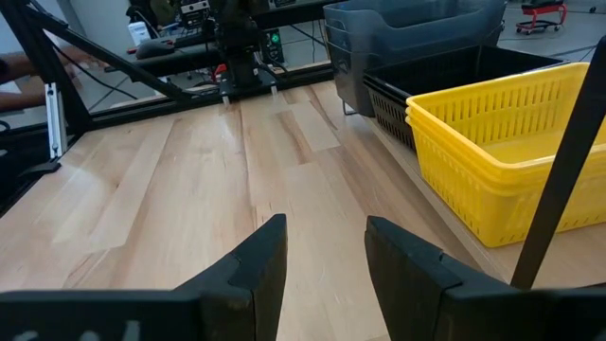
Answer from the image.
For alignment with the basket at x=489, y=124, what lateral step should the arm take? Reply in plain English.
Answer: I'd say 15.4 centimetres to the right.
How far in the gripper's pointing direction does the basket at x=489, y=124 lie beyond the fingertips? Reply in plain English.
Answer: Roughly 17.0 centimetres.
